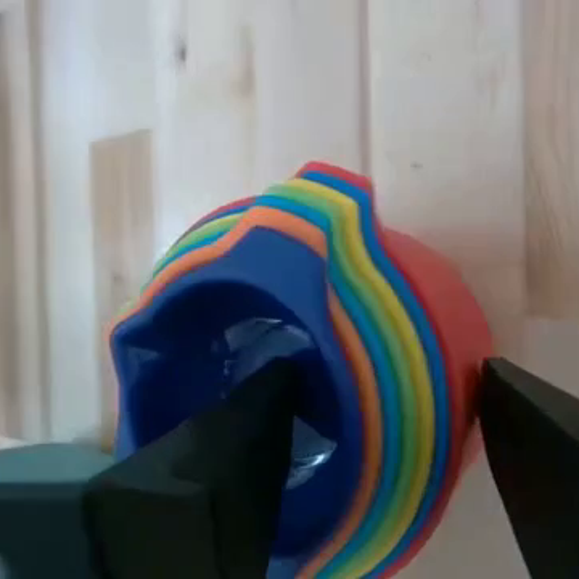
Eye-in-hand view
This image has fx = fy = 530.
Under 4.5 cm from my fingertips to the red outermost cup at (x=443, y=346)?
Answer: Yes.
